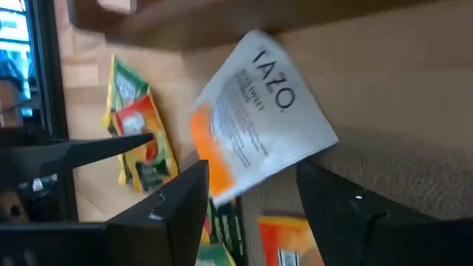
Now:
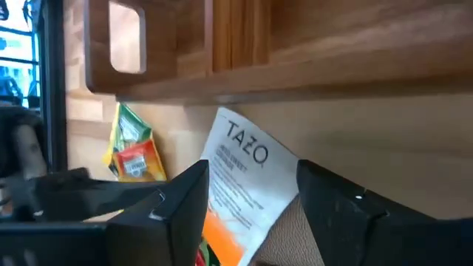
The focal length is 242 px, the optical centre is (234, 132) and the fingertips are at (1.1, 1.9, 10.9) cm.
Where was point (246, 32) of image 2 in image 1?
out of view
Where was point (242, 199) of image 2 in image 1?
[249, 138]
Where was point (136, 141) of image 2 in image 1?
[133, 98]
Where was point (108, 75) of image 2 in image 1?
[93, 10]
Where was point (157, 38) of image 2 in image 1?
out of view
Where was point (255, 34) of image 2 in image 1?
out of view
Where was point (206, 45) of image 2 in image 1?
out of view
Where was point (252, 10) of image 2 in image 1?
out of view
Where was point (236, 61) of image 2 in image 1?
out of view
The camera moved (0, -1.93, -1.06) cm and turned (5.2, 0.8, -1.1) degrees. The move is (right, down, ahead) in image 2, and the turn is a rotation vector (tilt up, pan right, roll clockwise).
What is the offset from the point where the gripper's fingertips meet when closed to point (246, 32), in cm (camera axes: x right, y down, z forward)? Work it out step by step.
Same point in image 1: out of view, so can't triangulate
Depth by eye ≈ 10.8 cm
Right of the camera = (x - centre x) * depth / focal length = (246 - 234) * 10.8 / 242 = 0.5 cm
Down from the camera = (y - centre y) * depth / focal length = (32 - 132) * 10.8 / 242 = -4.5 cm
From the fingertips = (right, down, depth) - fingertips = (0.5, -4.5, 10.8) - (1.1, 1.9, 10.9) = (-0.6, -6.4, -0.1) cm
Between the fingers? no
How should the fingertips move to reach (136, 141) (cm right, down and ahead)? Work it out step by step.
Same point in image 1: (133, 98)
Lens distortion: small
Corrected for the turn = (133, 98) rotated by (-5.2, -0.8, 1.1) degrees = (130, 118)
Shift in y = 118 - 141 = -23 px
Pixels from centre = 118 - 132 = -14 px
Depth = (focal length * move down - pixels from centre * move ahead) / shift = (242 * (-1.93) - (-14) * (-1.06)) / (-23) = (-467.06 - 14.84) / (-23) = -481.9 / (-23) = 21.0 cm
Right of the camera = (x - centre x) * depth / focal length = (136 - 234) * 21.0 / 242 = -8.5 cm
Down from the camera = (y - centre y) * depth / focal length = (141 - 132) * 21.0 / 242 = 0.8 cm
From the fingertips = (right, down, depth) - fingertips = (-8.5, 0.8, 21.0) - (1.1, 1.9, 10.9) = (-9.6, -1.1, 10.1) cm
Between the fingers? no
